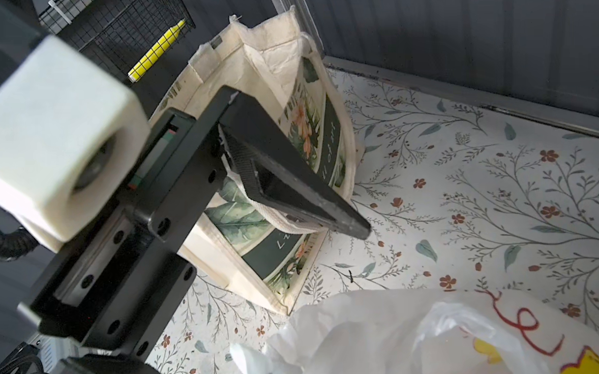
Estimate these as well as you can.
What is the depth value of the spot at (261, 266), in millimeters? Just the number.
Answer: 407
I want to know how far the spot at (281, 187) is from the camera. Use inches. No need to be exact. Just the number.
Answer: 7
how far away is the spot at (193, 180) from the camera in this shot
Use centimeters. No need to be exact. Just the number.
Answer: 15
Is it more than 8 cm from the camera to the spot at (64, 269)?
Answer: yes
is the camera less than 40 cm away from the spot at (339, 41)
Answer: no
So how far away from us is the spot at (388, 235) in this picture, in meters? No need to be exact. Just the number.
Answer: 0.48
